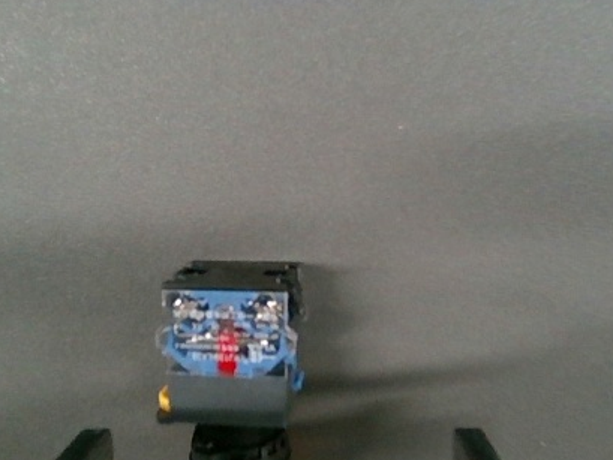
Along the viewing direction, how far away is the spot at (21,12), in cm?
16.5 cm.
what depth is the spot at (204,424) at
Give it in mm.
164 mm.
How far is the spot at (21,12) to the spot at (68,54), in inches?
0.7 in.
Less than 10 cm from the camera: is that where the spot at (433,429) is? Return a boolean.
False
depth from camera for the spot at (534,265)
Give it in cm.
16.9 cm.
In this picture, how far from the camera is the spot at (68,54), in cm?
16.6 cm.
